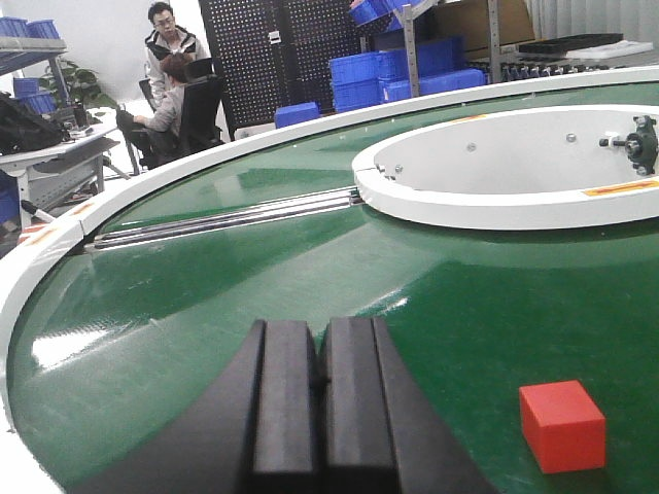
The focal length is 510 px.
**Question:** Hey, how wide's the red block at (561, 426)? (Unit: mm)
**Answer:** The red block at (561, 426): about 49 mm.

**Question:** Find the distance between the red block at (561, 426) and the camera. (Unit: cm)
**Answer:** Around 28.3 cm.

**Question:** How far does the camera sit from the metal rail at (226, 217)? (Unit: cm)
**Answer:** I'd estimate 89.4 cm.

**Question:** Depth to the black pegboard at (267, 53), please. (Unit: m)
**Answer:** It's roughly 4.456 m from the lens.

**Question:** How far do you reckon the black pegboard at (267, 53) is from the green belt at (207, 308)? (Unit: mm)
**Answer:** Somewhere around 4215 mm.

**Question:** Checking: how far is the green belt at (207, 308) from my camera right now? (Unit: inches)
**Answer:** Roughly 22.5 in.

